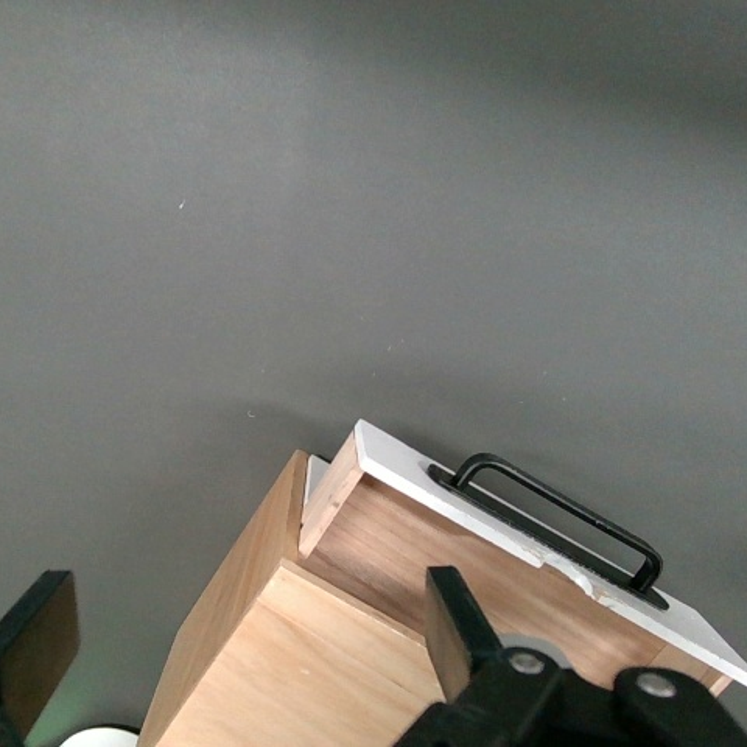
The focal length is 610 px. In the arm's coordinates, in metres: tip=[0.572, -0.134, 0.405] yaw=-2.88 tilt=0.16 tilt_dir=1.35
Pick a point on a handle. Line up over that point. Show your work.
Handle: pixel (648, 575)
Where the gripper would land: (313, 343)
Offset right in the image ≈ 0.251 m
Offset up in the image ≈ -0.146 m
Image right, in the arm's axes = (cos(yaw), sin(yaw)) = (cos(-2.88), sin(-2.88)) = (-0.966, -0.259)
Image up, in the arm's axes = (-sin(yaw), cos(yaw)) = (0.259, -0.966)
Move = offset right × image right + offset up × image up = 0.251 × (-0.966, -0.259) + (-0.146) × (0.259, -0.966) = (-0.280, 0.076) m
Goal = tip + move = (0.572, -0.134) + (-0.280, 0.076) = (0.292, -0.058) m
Length of the move = √((-0.280)² + 0.076²) = 0.290 m
Lined up before moving (within 0.02 m)? 0.290 ≥ 0.02, so no
